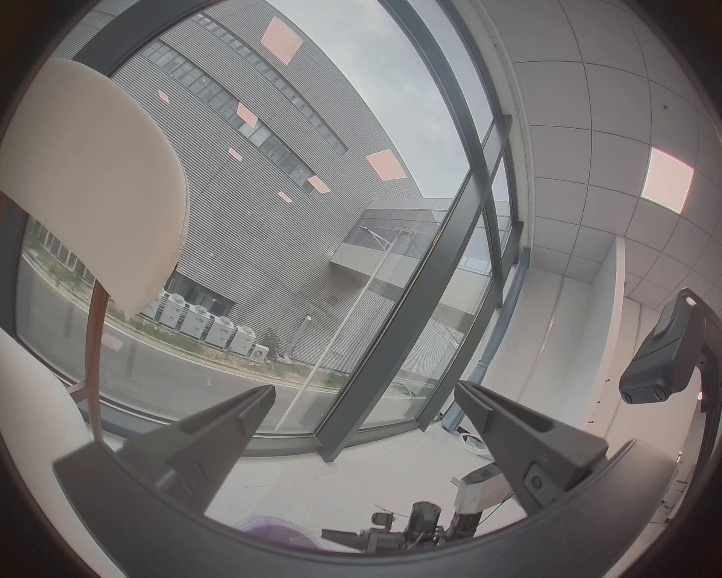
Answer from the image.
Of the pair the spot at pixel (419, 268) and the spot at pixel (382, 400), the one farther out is the spot at pixel (382, 400).
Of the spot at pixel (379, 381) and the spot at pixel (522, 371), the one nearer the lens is the spot at pixel (379, 381).
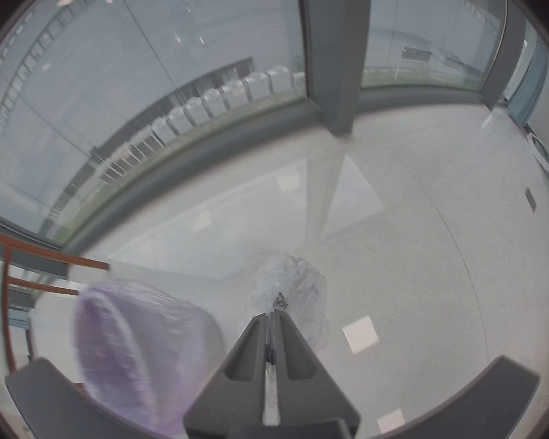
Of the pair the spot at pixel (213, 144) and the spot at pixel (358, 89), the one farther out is the spot at pixel (213, 144).
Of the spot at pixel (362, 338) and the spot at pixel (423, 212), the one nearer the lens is the spot at pixel (362, 338).
